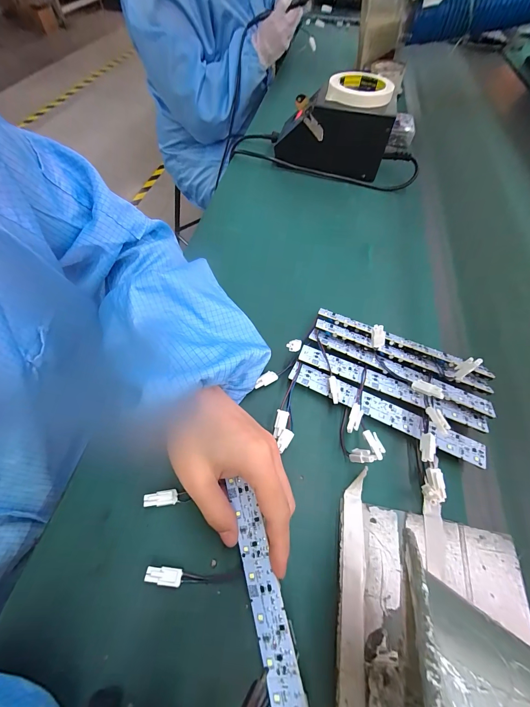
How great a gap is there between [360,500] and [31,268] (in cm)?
34.8

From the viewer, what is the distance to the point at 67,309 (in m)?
0.298

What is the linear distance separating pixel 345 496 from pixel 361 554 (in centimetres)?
4.1

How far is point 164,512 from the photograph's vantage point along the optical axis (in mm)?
253

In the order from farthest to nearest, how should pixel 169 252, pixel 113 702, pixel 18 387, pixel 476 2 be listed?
pixel 476 2
pixel 169 252
pixel 18 387
pixel 113 702

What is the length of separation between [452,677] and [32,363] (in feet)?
1.109

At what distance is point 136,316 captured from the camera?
25.3 cm

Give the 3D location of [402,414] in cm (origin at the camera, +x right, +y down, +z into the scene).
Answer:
(13.6, 5.9, 28.7)

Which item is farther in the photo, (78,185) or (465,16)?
(465,16)

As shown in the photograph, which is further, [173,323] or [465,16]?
[465,16]

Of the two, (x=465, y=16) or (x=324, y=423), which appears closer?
(x=324, y=423)

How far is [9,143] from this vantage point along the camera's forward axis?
0.719ft

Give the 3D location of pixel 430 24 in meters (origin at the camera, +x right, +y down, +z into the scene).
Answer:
(0.397, -0.784, 0.653)

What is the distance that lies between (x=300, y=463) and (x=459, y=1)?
1.026 meters

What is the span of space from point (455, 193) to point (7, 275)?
57.8 cm

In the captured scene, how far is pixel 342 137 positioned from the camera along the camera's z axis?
461 mm

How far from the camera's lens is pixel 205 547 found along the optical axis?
0.242m

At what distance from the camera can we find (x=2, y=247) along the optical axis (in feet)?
0.732

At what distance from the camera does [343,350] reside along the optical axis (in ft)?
1.035

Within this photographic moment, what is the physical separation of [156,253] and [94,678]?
33.6 centimetres

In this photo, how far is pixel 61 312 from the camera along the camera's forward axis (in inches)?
11.53

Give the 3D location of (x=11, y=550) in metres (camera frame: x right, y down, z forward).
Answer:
(-0.240, 0.187, 0.285)

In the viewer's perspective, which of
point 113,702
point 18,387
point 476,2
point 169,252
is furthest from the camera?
point 476,2
